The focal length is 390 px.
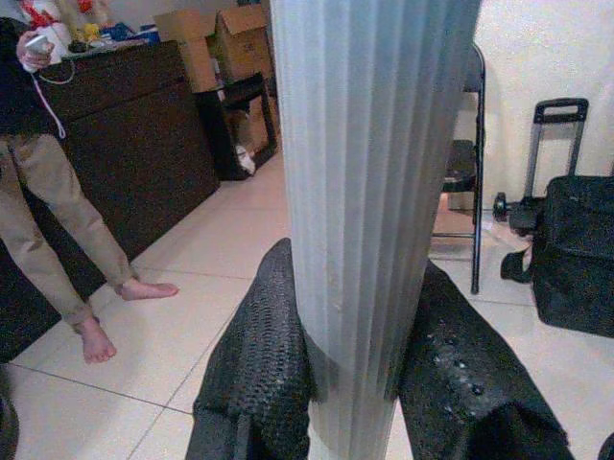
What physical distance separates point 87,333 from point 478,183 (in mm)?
1317

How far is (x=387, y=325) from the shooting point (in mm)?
63

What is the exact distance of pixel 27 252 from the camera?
1179 millimetres

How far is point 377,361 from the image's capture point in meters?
0.068

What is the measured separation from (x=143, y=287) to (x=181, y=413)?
1.932 ft

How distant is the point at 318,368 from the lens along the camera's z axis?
0.233 ft

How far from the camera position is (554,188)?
1.167m

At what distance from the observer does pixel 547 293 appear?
1.010m

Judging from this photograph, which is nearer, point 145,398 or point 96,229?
point 145,398

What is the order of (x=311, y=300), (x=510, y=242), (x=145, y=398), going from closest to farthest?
(x=311, y=300)
(x=145, y=398)
(x=510, y=242)

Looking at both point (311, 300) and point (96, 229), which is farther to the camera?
point (96, 229)

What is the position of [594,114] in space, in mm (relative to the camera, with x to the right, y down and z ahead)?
(915, -367, 1244)

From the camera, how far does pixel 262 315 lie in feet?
0.234

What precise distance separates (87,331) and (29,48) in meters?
0.846

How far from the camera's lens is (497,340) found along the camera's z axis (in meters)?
0.069

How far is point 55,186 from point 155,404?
2.521 ft

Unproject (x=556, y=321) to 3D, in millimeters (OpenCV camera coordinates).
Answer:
(646, 241, 1010)

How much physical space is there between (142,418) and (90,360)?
0.338 meters

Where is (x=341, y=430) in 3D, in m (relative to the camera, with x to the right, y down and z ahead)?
(0.007, 0.044, 0.085)

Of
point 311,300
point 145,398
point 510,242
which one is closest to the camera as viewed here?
point 311,300

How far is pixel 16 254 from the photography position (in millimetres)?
1174

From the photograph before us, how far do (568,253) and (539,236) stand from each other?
15.9 cm
